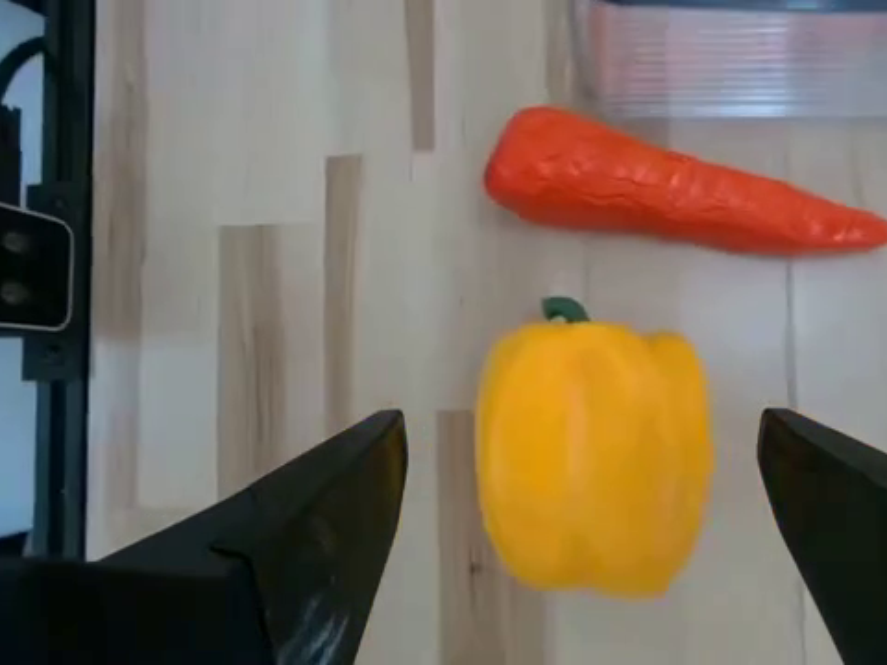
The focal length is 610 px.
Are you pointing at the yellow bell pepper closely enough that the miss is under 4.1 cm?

yes

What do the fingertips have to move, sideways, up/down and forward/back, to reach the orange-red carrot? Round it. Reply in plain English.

Go 4 cm to the right, 3 cm up and 11 cm forward.

